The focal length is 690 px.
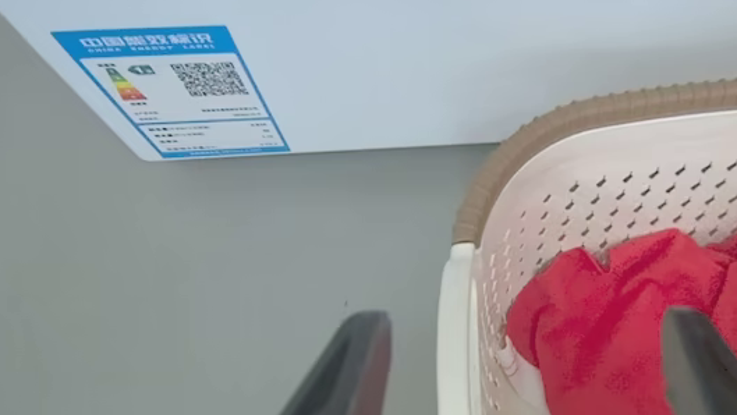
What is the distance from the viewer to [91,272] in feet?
1.361

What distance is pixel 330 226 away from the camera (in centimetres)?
40.2

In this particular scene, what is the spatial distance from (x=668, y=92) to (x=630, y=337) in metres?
0.136

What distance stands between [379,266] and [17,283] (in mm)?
197

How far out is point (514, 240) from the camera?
0.296 metres

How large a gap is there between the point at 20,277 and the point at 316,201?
0.165 metres

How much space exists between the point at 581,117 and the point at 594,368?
0.464ft

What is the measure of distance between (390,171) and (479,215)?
167 millimetres

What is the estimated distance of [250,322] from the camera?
0.392 metres

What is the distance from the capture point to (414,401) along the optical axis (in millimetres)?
360

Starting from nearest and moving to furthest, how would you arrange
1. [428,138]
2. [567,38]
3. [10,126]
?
[567,38] < [428,138] < [10,126]

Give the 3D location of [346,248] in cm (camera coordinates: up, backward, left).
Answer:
(-2.4, -39.6, 1.2)

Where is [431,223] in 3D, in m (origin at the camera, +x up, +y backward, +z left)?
(-0.009, -0.392, -0.036)

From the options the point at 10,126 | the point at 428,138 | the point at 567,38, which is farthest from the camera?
the point at 10,126

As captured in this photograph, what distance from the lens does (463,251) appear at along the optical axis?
0.778ft

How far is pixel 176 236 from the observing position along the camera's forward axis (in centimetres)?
41.4

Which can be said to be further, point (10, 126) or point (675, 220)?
point (10, 126)

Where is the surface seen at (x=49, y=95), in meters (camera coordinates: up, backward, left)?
(0.066, -0.455, 0.185)

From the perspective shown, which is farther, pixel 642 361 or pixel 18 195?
pixel 18 195

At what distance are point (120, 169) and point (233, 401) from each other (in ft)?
0.502

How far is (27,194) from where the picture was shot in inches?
17.16

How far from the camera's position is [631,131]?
25.8 centimetres
